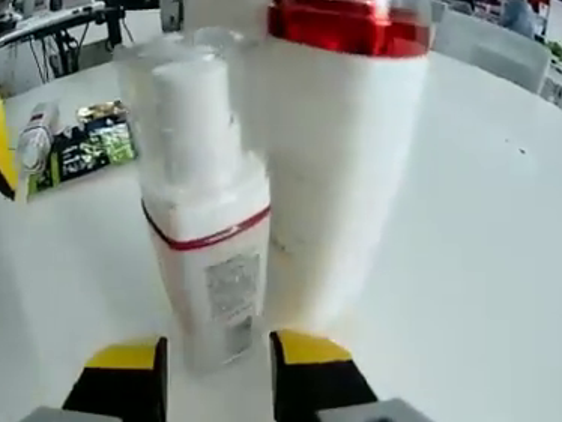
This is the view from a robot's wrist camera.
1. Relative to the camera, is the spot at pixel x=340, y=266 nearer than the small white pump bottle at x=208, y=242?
No
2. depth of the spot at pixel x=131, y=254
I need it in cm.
Close to 16.1 centimetres.
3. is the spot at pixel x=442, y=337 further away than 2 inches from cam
Yes
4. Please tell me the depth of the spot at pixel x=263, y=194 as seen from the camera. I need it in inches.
It's 2.9 inches away.
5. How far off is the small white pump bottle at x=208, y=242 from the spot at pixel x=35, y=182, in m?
They're about 0.232 metres apart.
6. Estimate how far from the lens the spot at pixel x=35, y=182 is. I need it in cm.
Its depth is about 20.4 centimetres.
